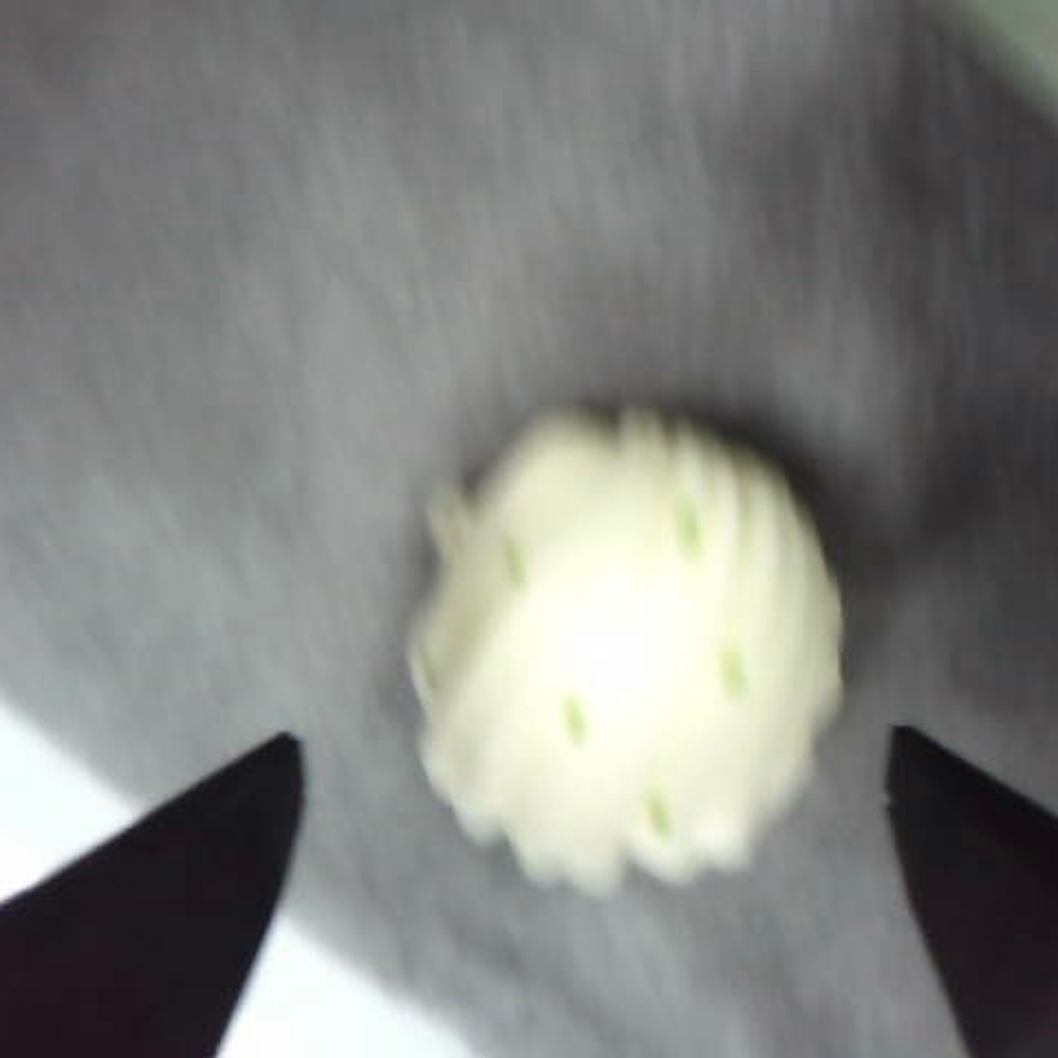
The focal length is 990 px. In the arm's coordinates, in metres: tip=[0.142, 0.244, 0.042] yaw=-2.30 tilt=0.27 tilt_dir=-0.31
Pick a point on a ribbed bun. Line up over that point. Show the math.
Ribbed bun: pixel (629, 644)
Spot straight below the gripper: (598, 764)
Error right in the image ≈ 0.004 m
Error up in the image ≈ 0.017 m
Image right, in the arm's axes = (cos(yaw), sin(yaw)) = (cos(-2.30), sin(-2.30)) = (-0.666, -0.746)
Image up, in the arm's axes = (-sin(yaw), cos(yaw)) = (0.746, -0.666)
Move = error right × image right + error up × image up = 0.004 × (-0.666, -0.746) + 0.017 × (0.746, -0.666) = (0.010, -0.014) m
Goal = tip + move = (0.142, 0.244) + (0.010, -0.014) = (0.152, 0.230) m
Distance to move = √(0.010² + (-0.014)²) = 0.017 m
Lined up before the move (within 0.02 m)? 0.017 < 0.02, so yes
